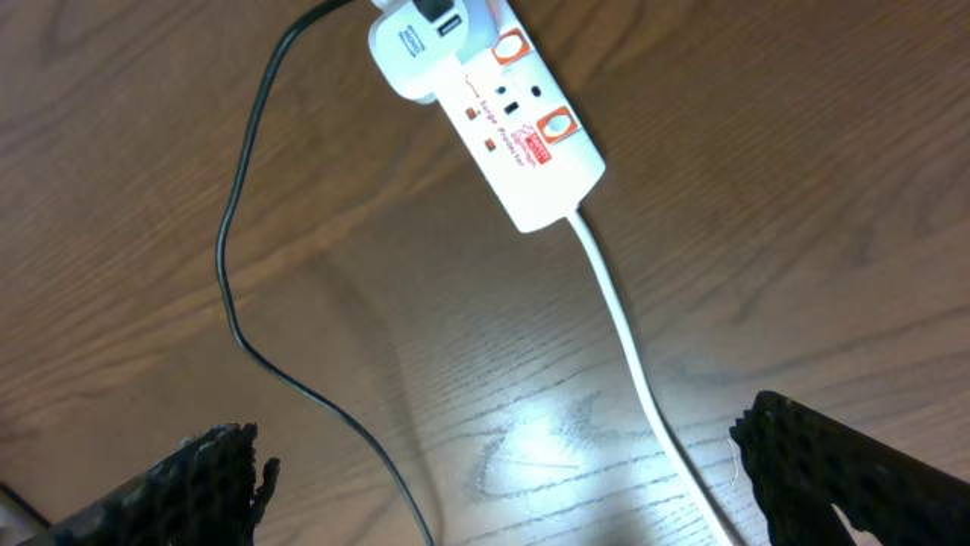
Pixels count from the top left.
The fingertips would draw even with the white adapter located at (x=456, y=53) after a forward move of 21.4 cm.
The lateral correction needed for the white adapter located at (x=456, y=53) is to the left.
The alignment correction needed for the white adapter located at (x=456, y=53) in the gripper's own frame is 1.4 cm left and 6.8 cm up.
